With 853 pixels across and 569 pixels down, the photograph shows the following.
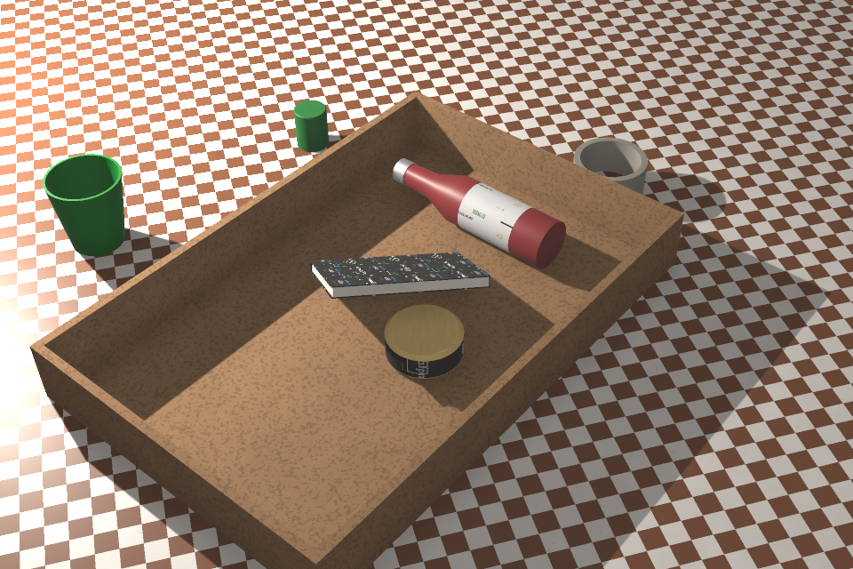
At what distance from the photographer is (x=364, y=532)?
0.988 m

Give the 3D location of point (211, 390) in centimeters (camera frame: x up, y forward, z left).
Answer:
(-11.1, 118.2, 22.5)

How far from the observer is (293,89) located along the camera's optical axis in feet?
5.283

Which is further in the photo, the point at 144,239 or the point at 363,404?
the point at 144,239

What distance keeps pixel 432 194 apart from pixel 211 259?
0.277 meters

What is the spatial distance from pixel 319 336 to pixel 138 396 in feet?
0.665

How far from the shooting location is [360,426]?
3.755ft

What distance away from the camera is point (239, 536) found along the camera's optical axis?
1.027m

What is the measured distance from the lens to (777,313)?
4.149 ft

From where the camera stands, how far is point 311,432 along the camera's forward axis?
1139 mm

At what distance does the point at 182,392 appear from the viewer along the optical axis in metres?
1.181

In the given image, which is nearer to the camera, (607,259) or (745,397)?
(745,397)

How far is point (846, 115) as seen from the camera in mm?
1551

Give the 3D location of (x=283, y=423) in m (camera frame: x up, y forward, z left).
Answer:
(-0.142, 1.148, 0.146)

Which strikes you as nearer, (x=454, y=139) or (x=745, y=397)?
(x=745, y=397)

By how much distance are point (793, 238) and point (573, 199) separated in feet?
0.883

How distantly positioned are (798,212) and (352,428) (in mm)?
638
